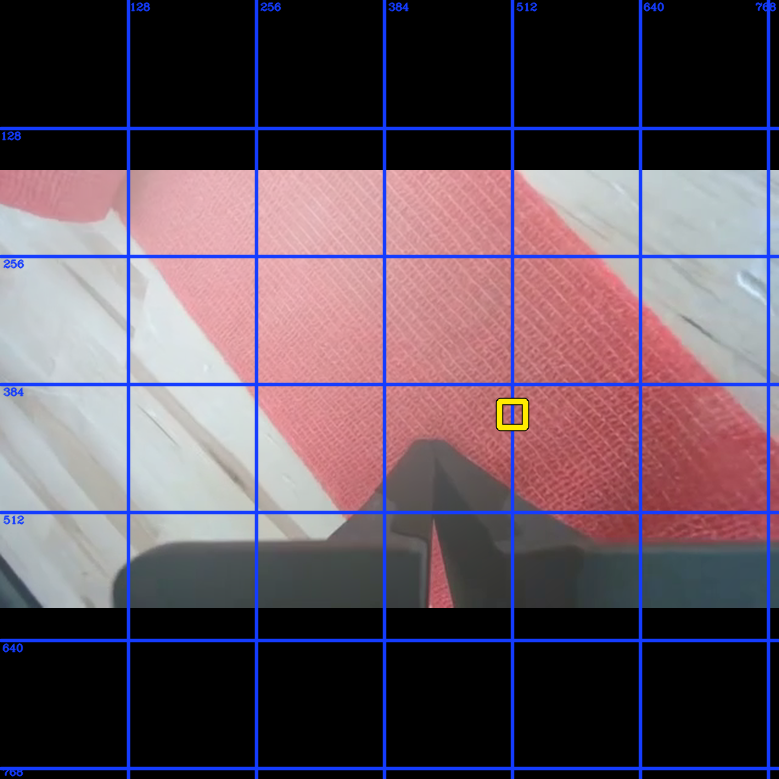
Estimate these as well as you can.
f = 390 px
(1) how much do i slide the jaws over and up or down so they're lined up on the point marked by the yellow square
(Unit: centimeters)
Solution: 1.8 cm right, 1.6 cm up.
